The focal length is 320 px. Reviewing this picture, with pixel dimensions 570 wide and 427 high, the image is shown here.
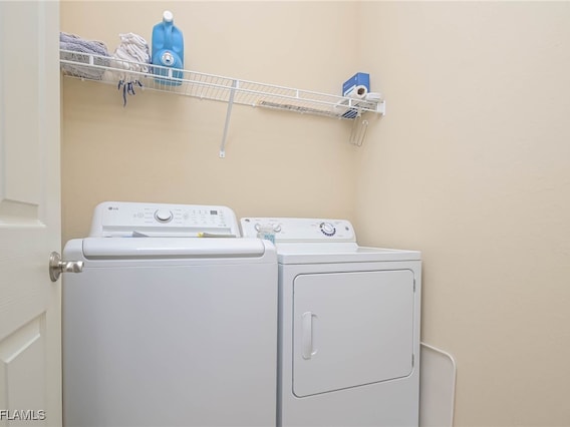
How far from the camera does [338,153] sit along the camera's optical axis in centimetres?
214

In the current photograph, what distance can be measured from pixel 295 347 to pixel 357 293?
33 centimetres

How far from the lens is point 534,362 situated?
1.03 m

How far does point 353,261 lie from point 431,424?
0.85 metres

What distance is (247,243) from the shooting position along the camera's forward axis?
3.95ft

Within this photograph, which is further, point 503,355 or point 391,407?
point 391,407

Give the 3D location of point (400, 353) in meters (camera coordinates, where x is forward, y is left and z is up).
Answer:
(1.42, -0.52, -0.62)

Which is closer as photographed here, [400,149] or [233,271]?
[233,271]

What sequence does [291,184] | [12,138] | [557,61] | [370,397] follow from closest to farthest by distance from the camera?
[12,138]
[557,61]
[370,397]
[291,184]

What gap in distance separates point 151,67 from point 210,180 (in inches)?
24.6

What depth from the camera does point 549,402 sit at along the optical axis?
99 centimetres

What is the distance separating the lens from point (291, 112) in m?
2.03

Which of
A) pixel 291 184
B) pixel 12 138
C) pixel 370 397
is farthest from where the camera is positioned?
pixel 291 184

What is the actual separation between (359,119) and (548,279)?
4.61 feet

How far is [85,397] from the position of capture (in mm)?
1018

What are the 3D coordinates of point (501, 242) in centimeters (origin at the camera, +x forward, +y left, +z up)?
(114, -78, -10)

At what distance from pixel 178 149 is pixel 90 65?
0.54m

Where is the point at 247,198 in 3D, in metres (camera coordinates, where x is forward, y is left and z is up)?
(1.92, 0.22, 0.09)

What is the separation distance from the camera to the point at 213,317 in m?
1.14

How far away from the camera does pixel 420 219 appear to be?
5.01 ft

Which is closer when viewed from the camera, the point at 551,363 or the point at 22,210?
the point at 22,210

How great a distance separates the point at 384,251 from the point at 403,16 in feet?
4.10

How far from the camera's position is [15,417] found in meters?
0.60
